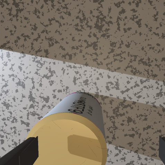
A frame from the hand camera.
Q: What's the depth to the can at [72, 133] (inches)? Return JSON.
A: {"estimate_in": 4.7}
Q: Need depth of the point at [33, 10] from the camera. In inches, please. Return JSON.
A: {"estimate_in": 9.3}
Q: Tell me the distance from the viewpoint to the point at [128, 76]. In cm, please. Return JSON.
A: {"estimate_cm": 23.2}
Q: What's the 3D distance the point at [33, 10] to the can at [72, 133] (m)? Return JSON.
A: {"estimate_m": 0.195}
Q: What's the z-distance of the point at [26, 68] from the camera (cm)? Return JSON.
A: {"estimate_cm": 24.5}
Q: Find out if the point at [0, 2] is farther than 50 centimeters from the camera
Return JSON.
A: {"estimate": false}
